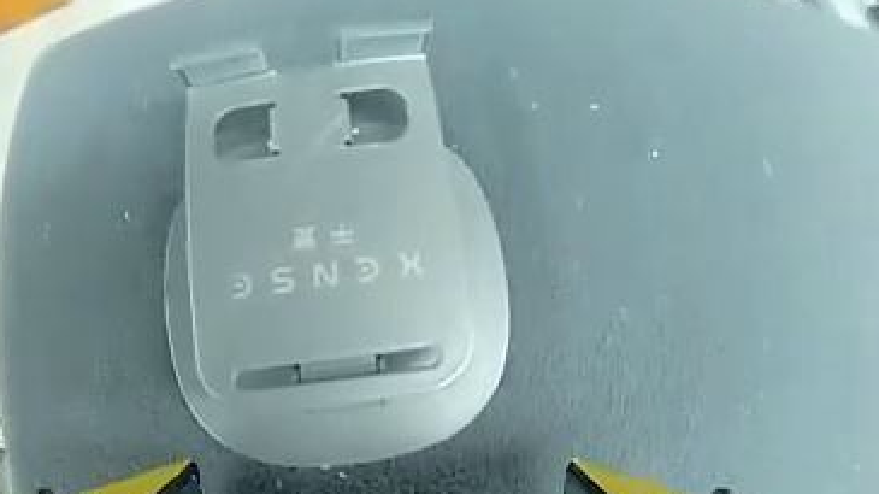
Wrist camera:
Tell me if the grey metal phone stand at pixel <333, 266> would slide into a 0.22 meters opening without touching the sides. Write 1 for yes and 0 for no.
1
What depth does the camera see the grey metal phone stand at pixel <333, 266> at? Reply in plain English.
Roughly 0.11 meters.
